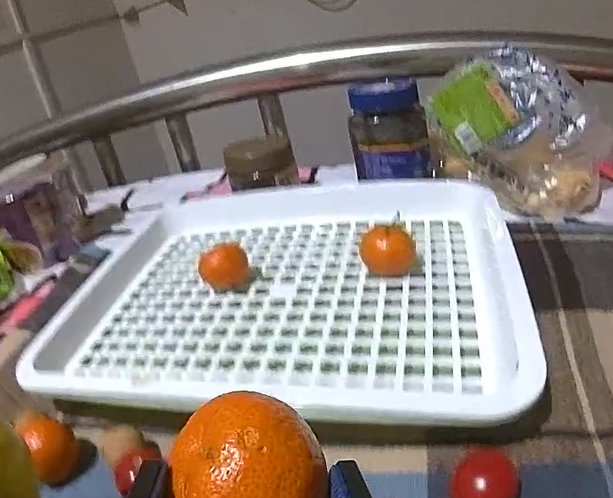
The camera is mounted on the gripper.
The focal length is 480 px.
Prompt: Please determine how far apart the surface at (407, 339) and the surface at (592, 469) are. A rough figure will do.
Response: 5 inches

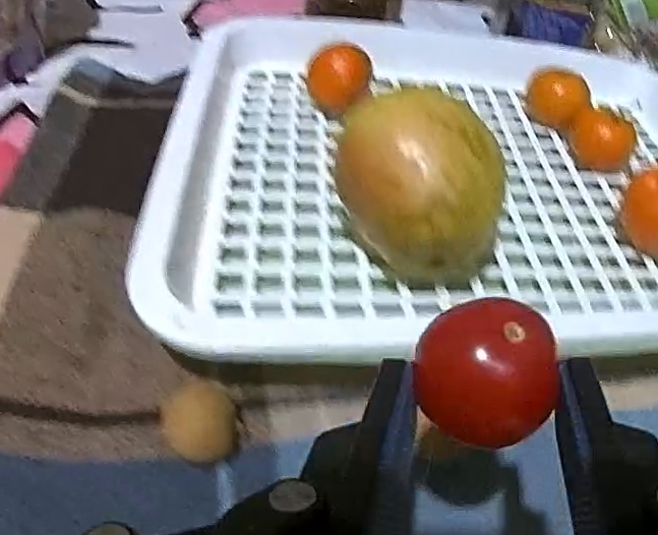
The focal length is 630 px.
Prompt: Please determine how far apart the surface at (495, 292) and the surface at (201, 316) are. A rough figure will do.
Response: 5 inches

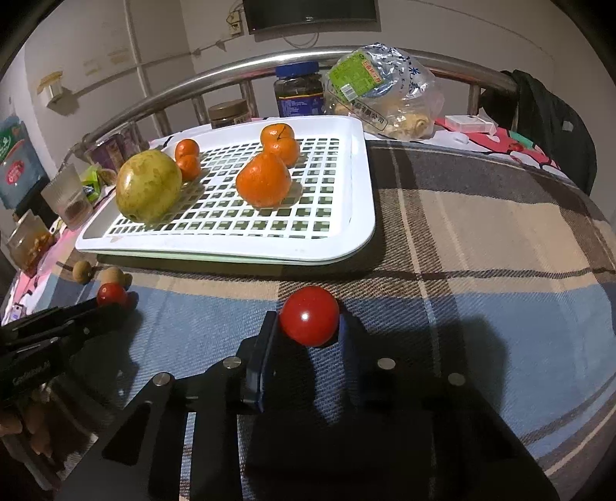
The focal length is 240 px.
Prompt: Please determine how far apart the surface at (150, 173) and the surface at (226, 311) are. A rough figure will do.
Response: 6 inches

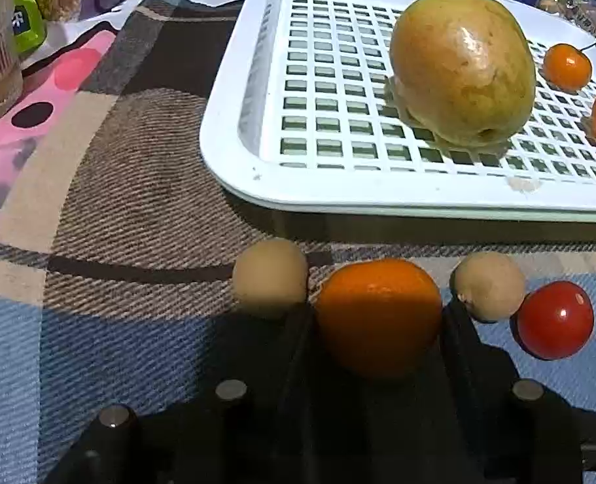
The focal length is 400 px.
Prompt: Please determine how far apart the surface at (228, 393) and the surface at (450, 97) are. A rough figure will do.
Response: 5 inches

